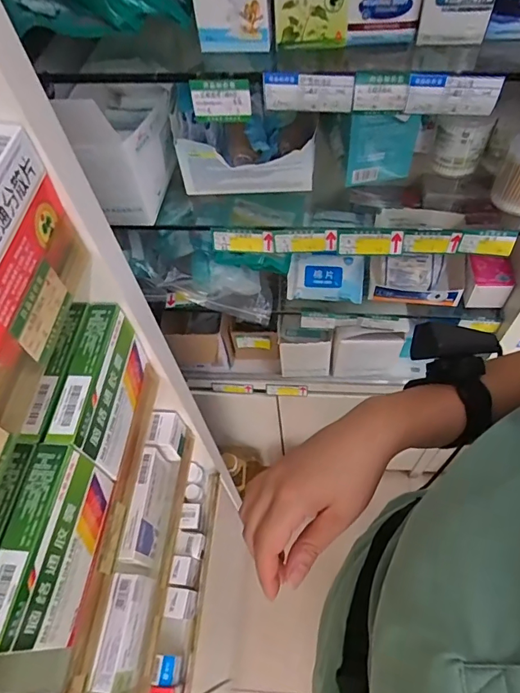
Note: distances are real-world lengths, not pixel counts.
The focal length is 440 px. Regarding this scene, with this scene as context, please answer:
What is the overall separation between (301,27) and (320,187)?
35.8 cm

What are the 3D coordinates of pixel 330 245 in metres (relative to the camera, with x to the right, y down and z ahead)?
(0.099, -0.140, 0.614)

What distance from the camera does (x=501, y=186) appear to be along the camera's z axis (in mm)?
598

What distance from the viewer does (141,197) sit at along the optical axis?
0.593 metres

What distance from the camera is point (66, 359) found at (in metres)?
0.378

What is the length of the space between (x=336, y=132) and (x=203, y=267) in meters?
0.301

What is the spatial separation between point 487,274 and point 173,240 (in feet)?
1.741

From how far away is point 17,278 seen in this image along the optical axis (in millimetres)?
272

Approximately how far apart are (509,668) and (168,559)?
0.472m

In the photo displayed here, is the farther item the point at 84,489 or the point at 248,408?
the point at 248,408

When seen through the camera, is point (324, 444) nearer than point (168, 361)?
Yes

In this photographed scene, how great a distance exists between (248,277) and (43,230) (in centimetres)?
48.8

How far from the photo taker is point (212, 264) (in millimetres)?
774

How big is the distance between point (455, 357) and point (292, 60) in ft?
1.176

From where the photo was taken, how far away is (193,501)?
2.467 feet

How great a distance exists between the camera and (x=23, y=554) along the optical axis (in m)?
0.293

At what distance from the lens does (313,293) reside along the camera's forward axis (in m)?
0.755

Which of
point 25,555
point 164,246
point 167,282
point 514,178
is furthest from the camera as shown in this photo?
point 164,246

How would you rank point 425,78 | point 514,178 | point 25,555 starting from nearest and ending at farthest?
point 25,555
point 425,78
point 514,178

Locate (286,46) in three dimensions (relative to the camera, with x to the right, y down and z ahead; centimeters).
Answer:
(2.9, -30.2, 46.0)

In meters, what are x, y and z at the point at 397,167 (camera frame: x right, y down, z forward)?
(0.200, -0.259, 0.639)

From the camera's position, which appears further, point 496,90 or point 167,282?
point 167,282

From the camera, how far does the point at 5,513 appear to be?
311 mm
